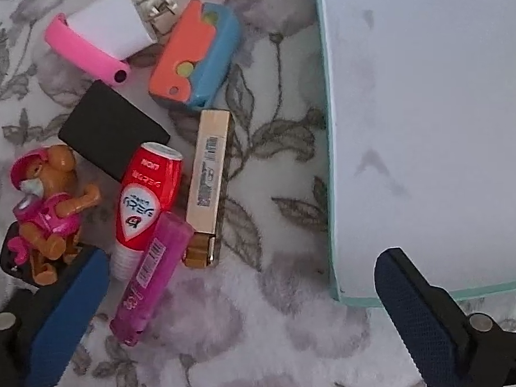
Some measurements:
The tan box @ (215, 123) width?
Approximately 1.8 cm.

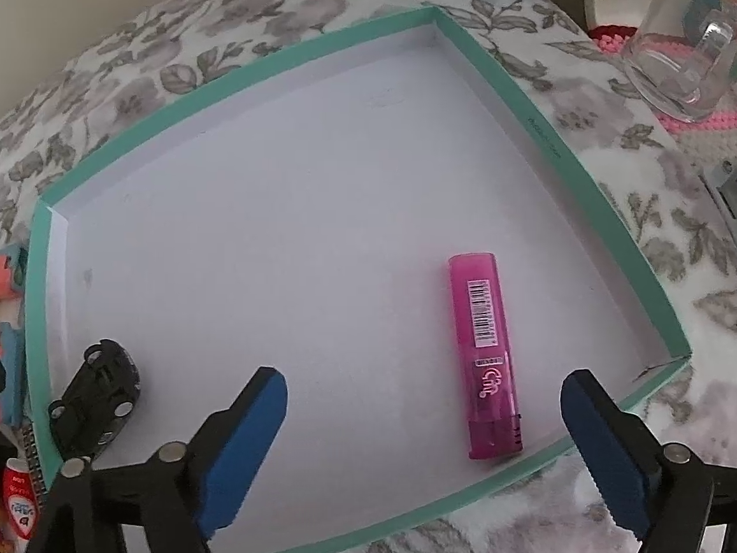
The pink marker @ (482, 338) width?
Approximately 1.8 cm.

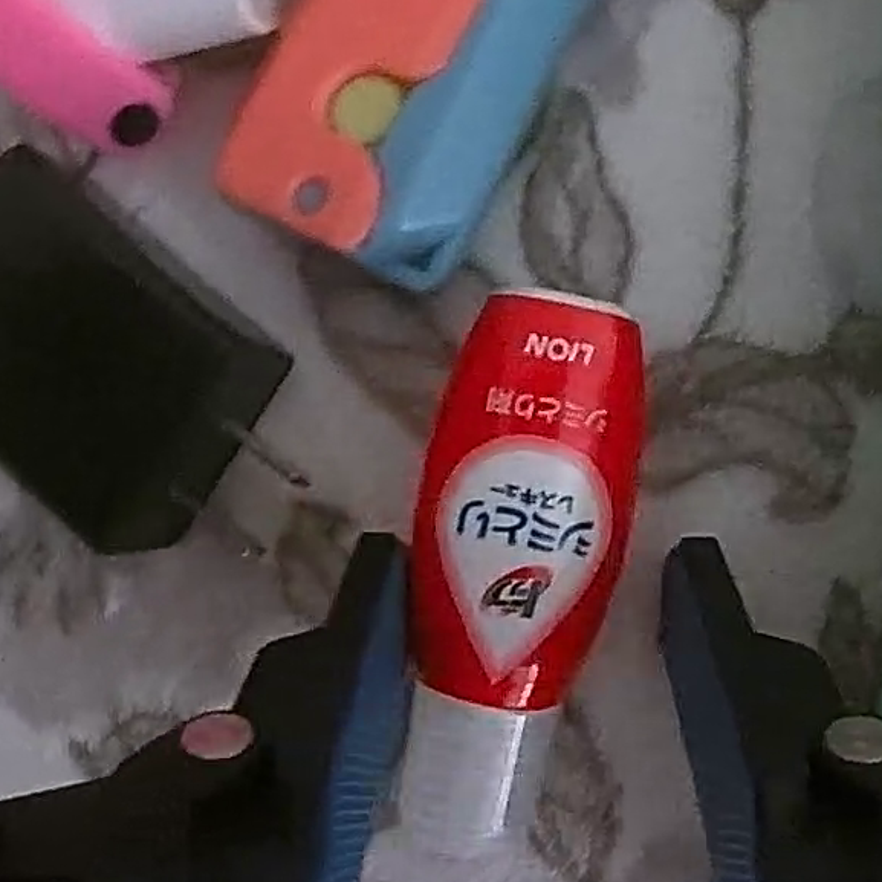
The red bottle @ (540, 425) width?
Approximately 2.5 cm.

